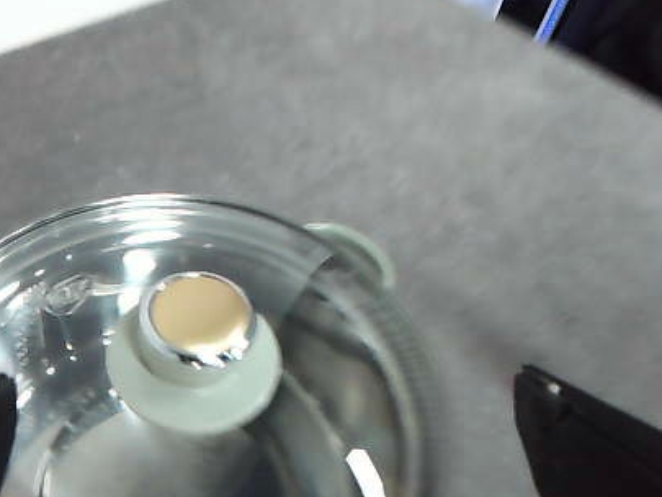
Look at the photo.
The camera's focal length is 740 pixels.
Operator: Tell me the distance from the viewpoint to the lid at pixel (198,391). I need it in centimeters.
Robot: 28.9 cm.
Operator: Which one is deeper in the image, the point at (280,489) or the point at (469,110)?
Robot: The point at (469,110).
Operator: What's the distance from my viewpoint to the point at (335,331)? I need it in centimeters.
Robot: 39.7 cm.
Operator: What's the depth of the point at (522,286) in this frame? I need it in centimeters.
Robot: 60.8 cm.
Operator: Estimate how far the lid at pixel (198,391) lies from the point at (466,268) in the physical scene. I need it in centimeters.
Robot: 36.0 cm.
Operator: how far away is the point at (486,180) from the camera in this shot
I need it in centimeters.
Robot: 69.0 cm.
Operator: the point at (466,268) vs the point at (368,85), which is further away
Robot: The point at (368,85).
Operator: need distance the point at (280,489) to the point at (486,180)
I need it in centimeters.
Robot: 37.9 cm.
